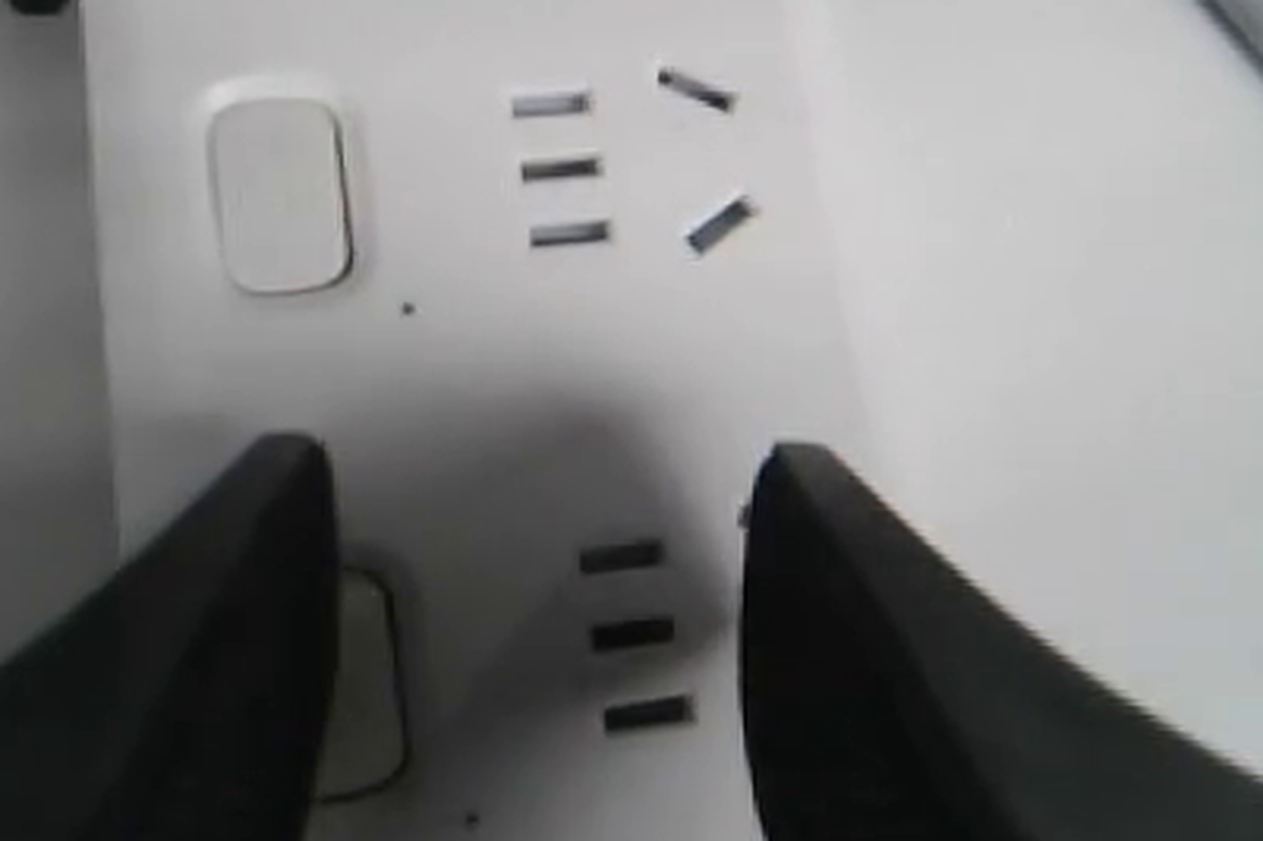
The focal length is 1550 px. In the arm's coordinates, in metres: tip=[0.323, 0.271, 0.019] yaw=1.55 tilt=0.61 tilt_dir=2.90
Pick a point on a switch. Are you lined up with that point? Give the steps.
Switch: at (275, 149)
Where the gripper would land, going straight down: (518, 633)
Gap right in the picture ≈ -0.023 m
Gap up in the picture ≈ 0.041 m
Picture right, in the arm's axes = (cos(yaw), sin(yaw)) = (cos(1.55), sin(1.55)) = (0.021, 1.000)
Picture up, in the arm's axes = (-sin(yaw), cos(yaw)) = (-1.000, 0.021)
Move = gap right · picture right + gap up · picture up = -0.023 · (0.021, 1.000) + 0.041 · (-1.000, 0.021) = (-0.041, -0.022) m
Goal = tip + move = (0.323, 0.271) + (-0.041, -0.022) = (0.282, 0.249) m
Distance to move = √((-0.041)² + (-0.022)²) = 0.047 m
Lined up (within 0.02 m)? 0.047 ≥ 0.02, so no
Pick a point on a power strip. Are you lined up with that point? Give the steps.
Power strip: at (455, 33)
Where the gripper would land, going straight down: (518, 633)
Gap right in the picture ≈ -0.007 m
Gap up in the picture ≈ 0.053 m
Picture right, in the arm's axes = (cos(yaw), sin(yaw)) = (cos(1.55), sin(1.55)) = (0.021, 1.000)
Picture up, in the arm's axes = (-sin(yaw), cos(yaw)) = (-1.000, 0.021)
Move = gap right · picture right + gap up · picture up = -0.007 · (0.021, 1.000) + 0.053 · (-1.000, 0.021) = (-0.053, -0.006) m
Goal = tip + move = (0.323, 0.271) + (-0.053, -0.006) = (0.270, 0.265) m
Distance to move = √((-0.053)² + (-0.006)²) = 0.053 m
Lined up (within 0.02 m)? 0.053 ≥ 0.02, so no
